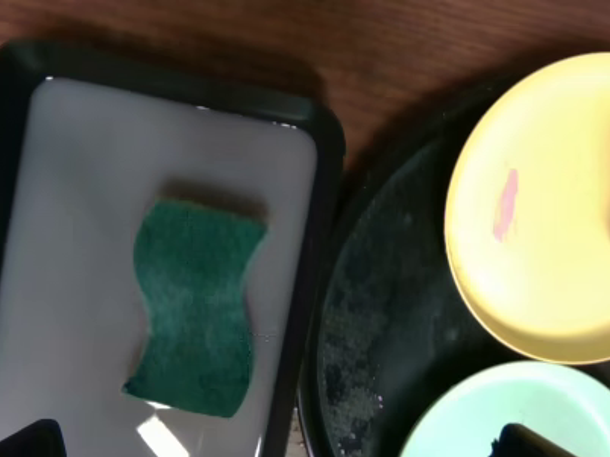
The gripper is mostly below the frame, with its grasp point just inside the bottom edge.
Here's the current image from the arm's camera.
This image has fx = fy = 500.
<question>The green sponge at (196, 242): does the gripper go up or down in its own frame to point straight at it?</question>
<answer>For pointing at the green sponge at (196, 242), the required vertical shift in the gripper frame is down.</answer>
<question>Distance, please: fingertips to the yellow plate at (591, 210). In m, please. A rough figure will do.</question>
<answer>Looks like 0.31 m.</answer>
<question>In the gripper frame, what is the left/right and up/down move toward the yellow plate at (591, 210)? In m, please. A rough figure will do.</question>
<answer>Move 0.20 m to the right and 0.03 m down.</answer>
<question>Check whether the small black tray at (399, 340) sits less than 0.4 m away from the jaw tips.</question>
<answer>yep</answer>
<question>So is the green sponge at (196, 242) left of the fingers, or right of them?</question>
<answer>Confirmed: left.</answer>
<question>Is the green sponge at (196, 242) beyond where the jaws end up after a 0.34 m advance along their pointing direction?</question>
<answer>nope</answer>
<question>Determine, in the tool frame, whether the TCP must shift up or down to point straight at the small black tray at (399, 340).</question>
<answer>Shift down.</answer>
